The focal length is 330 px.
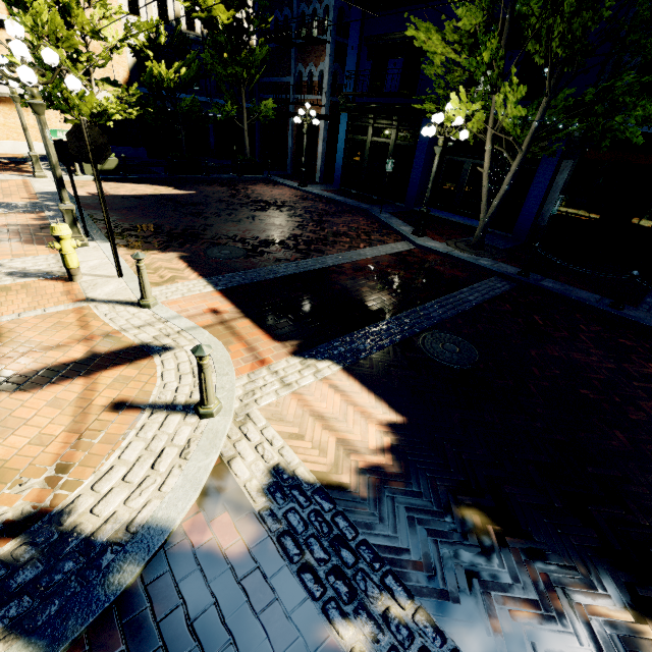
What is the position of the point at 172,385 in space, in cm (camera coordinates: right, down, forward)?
(-185, 72, 393)

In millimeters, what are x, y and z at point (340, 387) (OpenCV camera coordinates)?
(193, 807, 4270)

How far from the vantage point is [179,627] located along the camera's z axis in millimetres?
2121

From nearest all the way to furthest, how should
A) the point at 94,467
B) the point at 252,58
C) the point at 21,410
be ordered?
the point at 94,467
the point at 21,410
the point at 252,58

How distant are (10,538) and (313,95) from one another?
70.3 feet

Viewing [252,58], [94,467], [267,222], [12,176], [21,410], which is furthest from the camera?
[252,58]

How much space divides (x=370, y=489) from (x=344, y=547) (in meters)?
0.58

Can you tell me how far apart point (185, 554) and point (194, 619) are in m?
0.42

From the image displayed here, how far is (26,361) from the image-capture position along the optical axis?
154 inches

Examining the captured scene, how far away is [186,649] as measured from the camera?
204 cm

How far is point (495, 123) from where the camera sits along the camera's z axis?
884 centimetres

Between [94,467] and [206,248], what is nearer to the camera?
[94,467]

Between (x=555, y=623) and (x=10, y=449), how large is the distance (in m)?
4.73

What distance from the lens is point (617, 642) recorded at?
229 cm

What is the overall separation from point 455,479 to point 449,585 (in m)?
0.97

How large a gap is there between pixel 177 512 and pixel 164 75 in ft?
56.0

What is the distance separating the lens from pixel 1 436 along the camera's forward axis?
123 inches

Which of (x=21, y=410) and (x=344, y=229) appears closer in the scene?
(x=21, y=410)

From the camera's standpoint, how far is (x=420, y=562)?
2.59 m

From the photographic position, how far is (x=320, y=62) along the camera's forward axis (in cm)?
1714

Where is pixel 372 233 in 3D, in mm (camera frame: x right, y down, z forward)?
(1571, -3124, 11047)

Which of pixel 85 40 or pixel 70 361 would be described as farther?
pixel 85 40

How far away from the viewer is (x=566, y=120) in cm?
879
